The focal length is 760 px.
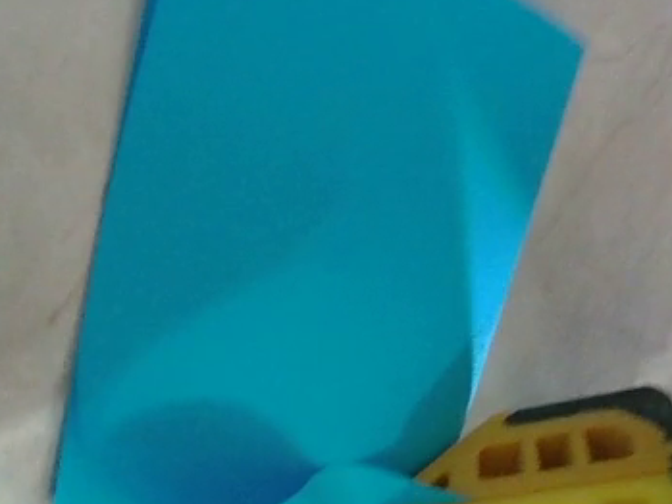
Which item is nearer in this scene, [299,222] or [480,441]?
[299,222]

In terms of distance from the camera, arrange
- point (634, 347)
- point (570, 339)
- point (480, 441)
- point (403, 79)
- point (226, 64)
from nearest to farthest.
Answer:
1. point (226, 64)
2. point (403, 79)
3. point (480, 441)
4. point (570, 339)
5. point (634, 347)

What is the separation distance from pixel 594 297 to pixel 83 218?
0.477 feet

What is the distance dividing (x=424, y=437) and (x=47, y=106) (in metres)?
0.10

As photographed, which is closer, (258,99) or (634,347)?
(258,99)

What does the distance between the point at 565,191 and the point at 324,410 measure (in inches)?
3.26

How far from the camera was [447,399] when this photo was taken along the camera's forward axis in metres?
0.17

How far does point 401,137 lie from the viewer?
140 mm

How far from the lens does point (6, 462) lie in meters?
0.11

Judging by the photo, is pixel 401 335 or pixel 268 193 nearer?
pixel 268 193

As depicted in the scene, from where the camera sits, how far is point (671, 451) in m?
0.15

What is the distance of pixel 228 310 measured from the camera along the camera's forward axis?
12.6 cm

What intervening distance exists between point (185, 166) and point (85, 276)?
2.1cm

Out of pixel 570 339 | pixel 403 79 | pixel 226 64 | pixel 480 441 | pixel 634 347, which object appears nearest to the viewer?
pixel 226 64

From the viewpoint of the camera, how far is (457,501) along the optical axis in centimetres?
15.4

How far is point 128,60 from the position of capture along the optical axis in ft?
0.35

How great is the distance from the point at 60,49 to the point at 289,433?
0.250 ft

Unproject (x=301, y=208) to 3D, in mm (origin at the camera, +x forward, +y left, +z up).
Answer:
(130, 6, 7)

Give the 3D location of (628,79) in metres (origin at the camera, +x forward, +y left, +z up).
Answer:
(0.188, -0.075, 0.044)

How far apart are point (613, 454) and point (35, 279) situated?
12.1 cm

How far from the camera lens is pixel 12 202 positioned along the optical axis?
3.99 inches

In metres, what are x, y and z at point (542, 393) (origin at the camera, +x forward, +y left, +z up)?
(0.200, -0.056, -0.039)

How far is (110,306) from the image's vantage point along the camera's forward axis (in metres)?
0.11
